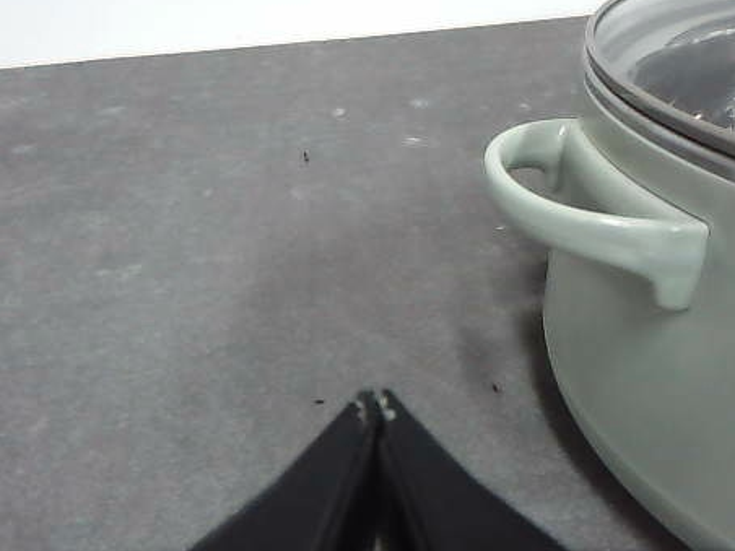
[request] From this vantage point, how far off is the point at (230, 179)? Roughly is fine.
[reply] 50 centimetres.
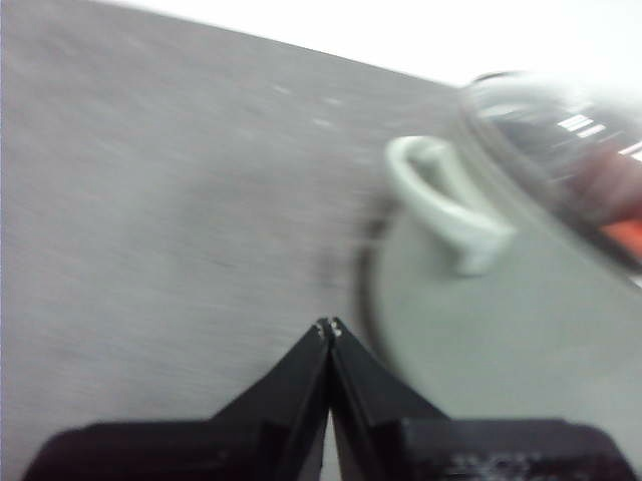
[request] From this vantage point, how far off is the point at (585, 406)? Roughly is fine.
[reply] 17 centimetres.
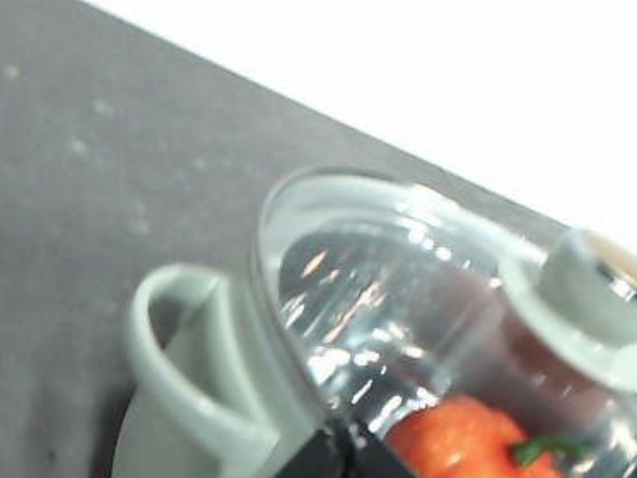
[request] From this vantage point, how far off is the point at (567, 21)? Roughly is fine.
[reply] 89 centimetres.
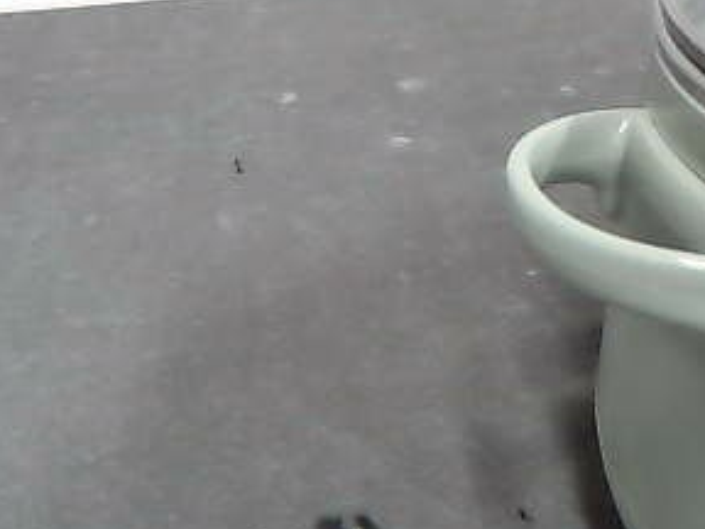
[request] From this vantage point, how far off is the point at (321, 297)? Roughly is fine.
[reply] 42 centimetres.
